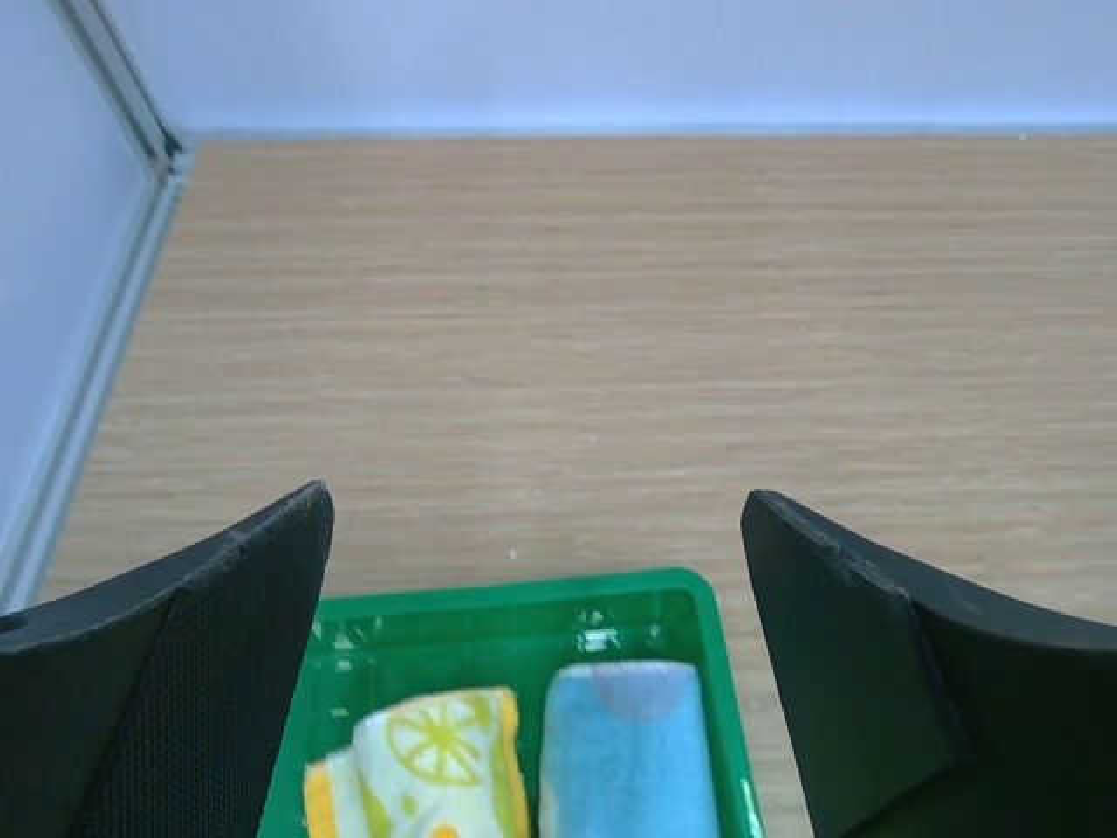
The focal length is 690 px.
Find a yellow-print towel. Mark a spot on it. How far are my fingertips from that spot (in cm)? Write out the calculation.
Where the fingertips would meet: pixel (544, 507), depth ≈ 14.9 cm
Yellow-print towel: pixel (428, 769), depth ≈ 30.5 cm
Ahead = object depth − fingertip depth = 30.5 − 14.9 = 15.6 cm
Right of the fingertips ≈ -5.6 cm
Down from the fingertips ≈ 13.7 cm
Distance = √(ahead² + right² + down²) = √(15.6² + (-5.6)² + 13.7²) = 21.5 cm
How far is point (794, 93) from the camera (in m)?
0.629
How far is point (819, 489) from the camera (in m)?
0.445
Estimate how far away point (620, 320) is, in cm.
51.5
